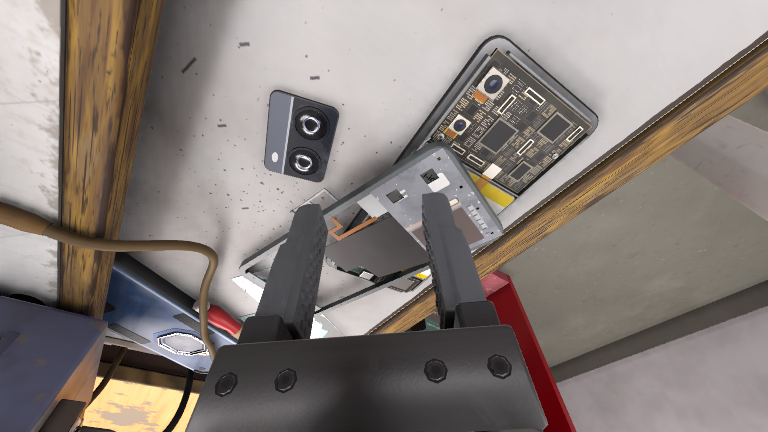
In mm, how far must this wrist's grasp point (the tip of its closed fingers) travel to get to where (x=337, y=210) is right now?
38

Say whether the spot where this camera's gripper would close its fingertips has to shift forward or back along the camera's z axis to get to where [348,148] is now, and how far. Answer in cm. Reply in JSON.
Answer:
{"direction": "forward", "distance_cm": 1.9}

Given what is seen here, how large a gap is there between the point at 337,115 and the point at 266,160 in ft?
0.146

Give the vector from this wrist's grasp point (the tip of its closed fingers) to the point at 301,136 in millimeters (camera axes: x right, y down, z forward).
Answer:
(-35, -37, 11)

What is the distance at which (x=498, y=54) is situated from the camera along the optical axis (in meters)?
0.118

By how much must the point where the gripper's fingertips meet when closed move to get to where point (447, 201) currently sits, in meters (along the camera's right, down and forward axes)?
(0.030, -0.004, -0.012)

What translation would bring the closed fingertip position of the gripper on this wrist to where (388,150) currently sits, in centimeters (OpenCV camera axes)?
(0.7, -3.2, 2.0)

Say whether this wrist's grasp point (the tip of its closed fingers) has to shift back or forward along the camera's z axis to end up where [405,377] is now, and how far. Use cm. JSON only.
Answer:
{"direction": "back", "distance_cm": 7.0}

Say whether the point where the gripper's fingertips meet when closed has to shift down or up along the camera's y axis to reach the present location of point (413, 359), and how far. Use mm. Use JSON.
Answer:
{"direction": "down", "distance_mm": 32}

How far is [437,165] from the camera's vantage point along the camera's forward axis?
0.463 ft

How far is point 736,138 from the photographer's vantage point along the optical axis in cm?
50.4

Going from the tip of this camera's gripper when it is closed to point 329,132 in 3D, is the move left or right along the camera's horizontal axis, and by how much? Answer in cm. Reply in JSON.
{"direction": "left", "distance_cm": 2.1}

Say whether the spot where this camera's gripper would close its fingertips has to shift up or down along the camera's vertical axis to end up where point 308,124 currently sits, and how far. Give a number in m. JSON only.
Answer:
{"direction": "up", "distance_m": 0.041}

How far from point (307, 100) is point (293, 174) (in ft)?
0.134

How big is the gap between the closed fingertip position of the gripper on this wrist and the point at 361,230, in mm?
43

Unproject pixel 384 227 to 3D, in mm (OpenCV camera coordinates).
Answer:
(0, 7, 169)

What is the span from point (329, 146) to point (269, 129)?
0.094 feet

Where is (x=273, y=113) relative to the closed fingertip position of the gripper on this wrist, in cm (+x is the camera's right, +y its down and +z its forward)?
(-4.5, -4.5, 0.4)

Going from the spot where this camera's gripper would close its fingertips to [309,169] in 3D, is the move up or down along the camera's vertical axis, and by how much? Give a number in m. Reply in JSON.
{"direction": "up", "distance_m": 0.023}

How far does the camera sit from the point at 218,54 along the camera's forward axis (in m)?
0.120
